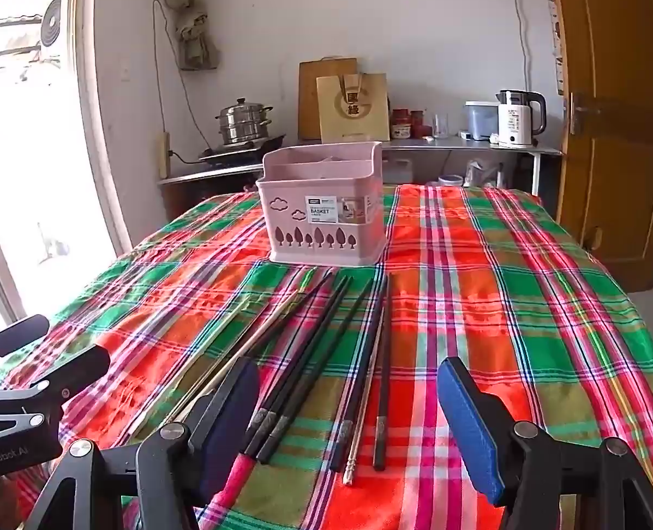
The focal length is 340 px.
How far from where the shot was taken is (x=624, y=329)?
22.2 cm

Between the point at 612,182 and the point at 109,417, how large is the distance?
69.78 inches

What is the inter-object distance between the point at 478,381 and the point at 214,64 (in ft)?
6.755

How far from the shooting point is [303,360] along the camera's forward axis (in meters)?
0.270

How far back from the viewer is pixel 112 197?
129.9 cm

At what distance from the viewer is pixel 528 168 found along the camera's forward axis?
138.9 centimetres

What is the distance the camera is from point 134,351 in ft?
0.985

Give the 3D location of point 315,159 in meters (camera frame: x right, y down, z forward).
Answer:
(-0.017, -0.150, 0.462)

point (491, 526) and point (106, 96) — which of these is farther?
point (106, 96)

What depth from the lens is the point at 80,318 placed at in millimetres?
373

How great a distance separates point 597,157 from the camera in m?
1.038

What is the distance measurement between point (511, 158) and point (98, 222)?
2.056 m

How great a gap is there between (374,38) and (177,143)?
3.844 ft

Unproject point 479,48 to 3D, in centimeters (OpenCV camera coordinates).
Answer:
(75.6, -111.4, 131.6)

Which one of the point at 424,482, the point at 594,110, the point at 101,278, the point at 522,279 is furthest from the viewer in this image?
the point at 594,110

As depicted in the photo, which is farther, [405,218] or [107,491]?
[405,218]

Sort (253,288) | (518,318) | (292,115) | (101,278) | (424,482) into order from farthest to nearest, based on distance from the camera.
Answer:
(292,115)
(101,278)
(253,288)
(518,318)
(424,482)

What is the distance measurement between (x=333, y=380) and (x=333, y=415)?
0.114 feet

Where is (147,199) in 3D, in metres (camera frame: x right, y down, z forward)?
(-0.885, -0.326, 1.466)

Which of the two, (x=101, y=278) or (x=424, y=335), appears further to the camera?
(x=101, y=278)

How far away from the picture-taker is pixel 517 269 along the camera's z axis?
0.349m

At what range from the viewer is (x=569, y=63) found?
89.2 cm

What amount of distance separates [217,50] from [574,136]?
189.8 centimetres
